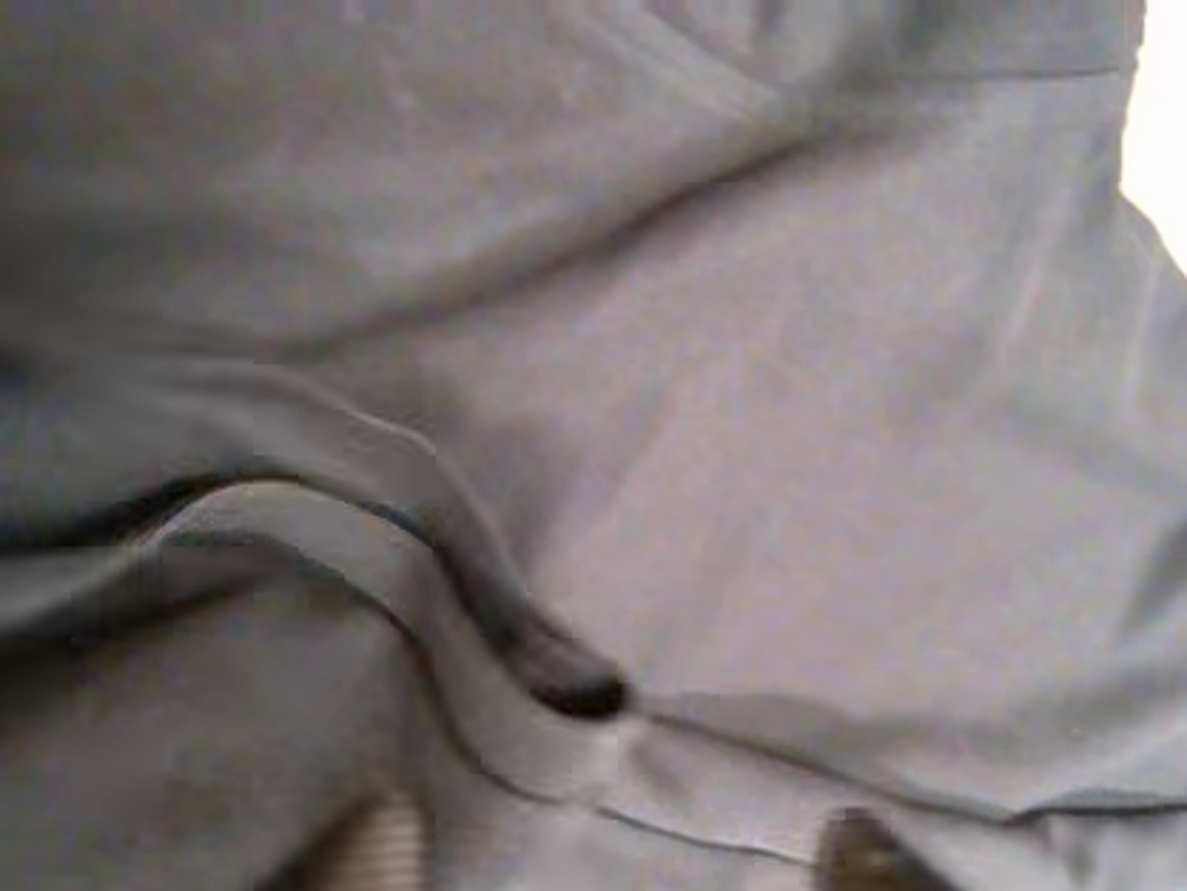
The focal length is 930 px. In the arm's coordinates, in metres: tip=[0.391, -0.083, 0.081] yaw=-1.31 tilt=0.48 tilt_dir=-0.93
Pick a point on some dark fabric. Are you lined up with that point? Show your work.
Dark fabric: pixel (710, 260)
Going straight down, the gripper lands at: (409, 572)
Gap right in the picture ≈ 0.062 m
Gap up in the picture ≈ 0.056 m
Picture right, in the arm's axes = (cos(yaw), sin(yaw)) = (cos(-1.31), sin(-1.31)) = (0.258, -0.966)
Picture up, in the arm's axes = (-sin(yaw), cos(yaw)) = (0.966, 0.258)
Move = gap right · picture right + gap up · picture up = 0.062 · (0.258, -0.966) + 0.056 · (0.966, 0.258) = (0.070, -0.045) m
New position = tip + move = (0.391, -0.083) + (0.070, -0.045) = (0.461, -0.128) m
Length of the move = √(0.070² + (-0.045)²) = 0.083 m
Lined up (within 0.02 m)? 0.083 ≥ 0.02, so no
